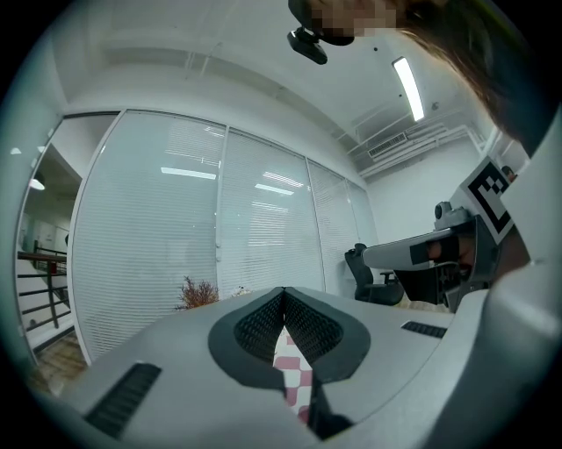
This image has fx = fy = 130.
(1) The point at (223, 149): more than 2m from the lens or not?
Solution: no
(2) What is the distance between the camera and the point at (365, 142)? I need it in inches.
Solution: 107.6in
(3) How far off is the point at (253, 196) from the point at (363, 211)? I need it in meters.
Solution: 2.394m
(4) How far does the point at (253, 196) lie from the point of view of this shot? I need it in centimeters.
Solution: 111.6cm
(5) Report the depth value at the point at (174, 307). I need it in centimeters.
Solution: 59.3cm
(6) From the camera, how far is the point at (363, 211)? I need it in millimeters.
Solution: 2525mm
